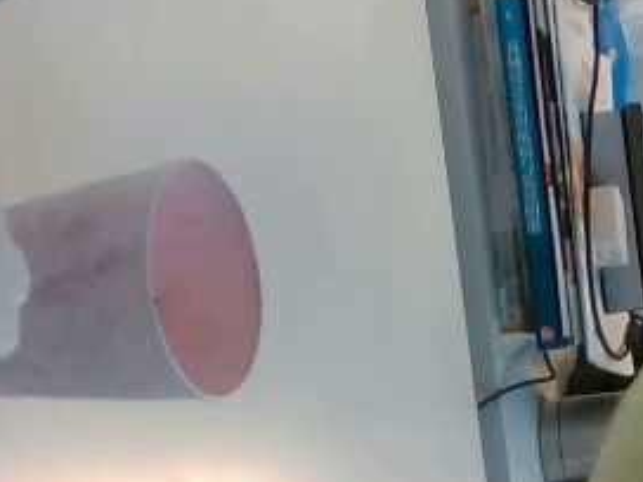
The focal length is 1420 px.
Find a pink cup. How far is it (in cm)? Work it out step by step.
Position in the image: (143, 310)
Edges: (104, 180), (104, 395)
Size in pixels = 395 − 180 = 215 px
Physical size ≈ 7.0 cm
Depth = focal length × physical size / size in pixels = 1420 × 7.0 / 215 = 46.2 cm
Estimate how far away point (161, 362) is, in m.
0.453
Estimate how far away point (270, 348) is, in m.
0.748
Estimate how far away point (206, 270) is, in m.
0.500
